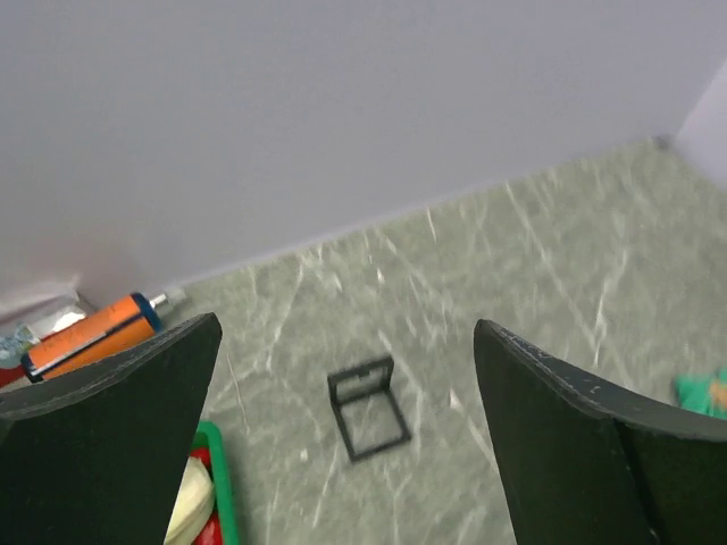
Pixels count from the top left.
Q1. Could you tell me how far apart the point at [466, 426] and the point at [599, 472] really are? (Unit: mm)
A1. 445

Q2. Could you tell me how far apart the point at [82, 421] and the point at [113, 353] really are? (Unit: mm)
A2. 487

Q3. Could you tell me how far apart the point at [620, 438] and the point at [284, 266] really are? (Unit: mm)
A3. 574

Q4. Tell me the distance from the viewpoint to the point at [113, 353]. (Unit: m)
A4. 0.502

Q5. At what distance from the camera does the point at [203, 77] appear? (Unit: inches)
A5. 16.2

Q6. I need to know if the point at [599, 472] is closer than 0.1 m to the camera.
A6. Yes

